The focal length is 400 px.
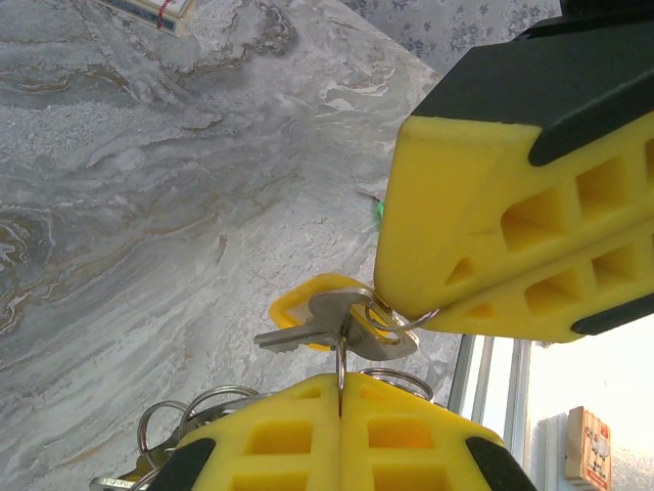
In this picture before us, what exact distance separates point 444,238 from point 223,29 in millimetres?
437

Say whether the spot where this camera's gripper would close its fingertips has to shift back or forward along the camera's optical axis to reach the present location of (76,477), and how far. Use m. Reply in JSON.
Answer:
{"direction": "forward", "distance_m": 0.088}

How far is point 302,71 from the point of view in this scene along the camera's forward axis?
1.442ft

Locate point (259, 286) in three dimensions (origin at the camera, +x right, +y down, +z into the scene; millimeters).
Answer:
(-50, 28, 274)

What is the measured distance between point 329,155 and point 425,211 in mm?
318

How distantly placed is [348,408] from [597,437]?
0.334m

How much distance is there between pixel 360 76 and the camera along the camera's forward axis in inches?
19.22

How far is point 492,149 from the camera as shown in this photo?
0.062 metres

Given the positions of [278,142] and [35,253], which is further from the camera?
[278,142]

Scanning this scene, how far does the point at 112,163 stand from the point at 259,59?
8.26 inches

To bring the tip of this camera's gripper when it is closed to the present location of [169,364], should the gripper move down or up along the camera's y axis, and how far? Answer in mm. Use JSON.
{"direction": "down", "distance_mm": 31}

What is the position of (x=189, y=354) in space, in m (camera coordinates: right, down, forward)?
(-0.082, 0.062, 0.230)

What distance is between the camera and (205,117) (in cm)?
33.8

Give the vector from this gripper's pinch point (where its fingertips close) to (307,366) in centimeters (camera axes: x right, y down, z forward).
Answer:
(-1.7, 4.2, 16.5)

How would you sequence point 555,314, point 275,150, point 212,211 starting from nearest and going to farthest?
point 555,314 < point 212,211 < point 275,150

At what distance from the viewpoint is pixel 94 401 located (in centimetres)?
19.9

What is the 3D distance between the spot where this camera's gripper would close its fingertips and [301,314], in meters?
0.022

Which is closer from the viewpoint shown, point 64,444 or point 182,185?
point 64,444

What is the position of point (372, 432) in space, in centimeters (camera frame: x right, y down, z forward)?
(0.7, 3.3, 7.1)

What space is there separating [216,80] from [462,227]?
1.187 ft

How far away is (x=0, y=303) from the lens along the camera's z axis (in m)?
0.204

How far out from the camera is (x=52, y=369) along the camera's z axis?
0.650ft

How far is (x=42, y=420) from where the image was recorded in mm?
186

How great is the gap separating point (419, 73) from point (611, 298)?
1.818ft

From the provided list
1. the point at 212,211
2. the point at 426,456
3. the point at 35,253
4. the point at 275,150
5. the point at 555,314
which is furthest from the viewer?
the point at 275,150

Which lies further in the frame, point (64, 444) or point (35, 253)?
point (35, 253)

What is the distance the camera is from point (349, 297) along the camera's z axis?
0.282 feet
